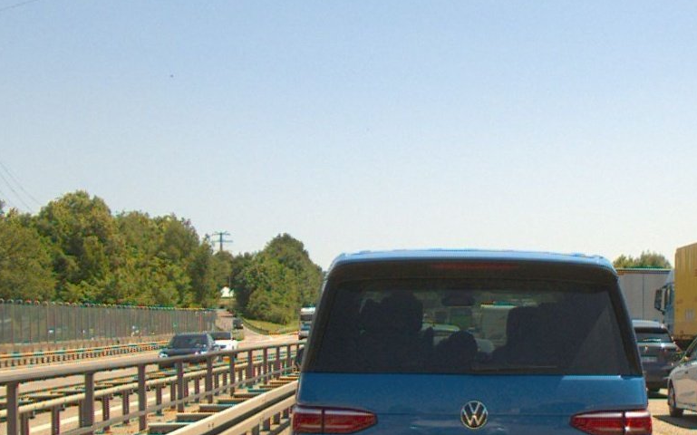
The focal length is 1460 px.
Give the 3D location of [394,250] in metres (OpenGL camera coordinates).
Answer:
(0.24, -0.16, -7.46)

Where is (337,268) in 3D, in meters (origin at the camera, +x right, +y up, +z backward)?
(-0.05, -0.23, -7.04)

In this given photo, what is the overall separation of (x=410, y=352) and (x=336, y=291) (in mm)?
456

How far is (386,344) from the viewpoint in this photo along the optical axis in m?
7.22

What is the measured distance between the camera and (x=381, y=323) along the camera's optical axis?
6.97 m

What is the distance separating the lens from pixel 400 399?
690 centimetres

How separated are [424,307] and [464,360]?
31.5 inches

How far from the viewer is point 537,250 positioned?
7.43m

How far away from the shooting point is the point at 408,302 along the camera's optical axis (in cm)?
712

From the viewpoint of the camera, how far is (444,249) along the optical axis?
25.0 feet

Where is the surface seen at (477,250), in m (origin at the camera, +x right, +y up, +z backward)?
(0.65, -0.16, -7.39)

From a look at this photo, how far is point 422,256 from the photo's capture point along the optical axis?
7.07 m

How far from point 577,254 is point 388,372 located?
45.8 inches

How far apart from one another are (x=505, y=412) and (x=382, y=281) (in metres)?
0.84

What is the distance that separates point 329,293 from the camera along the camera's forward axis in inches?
284

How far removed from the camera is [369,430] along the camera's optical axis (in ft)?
22.7

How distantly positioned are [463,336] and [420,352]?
230 millimetres
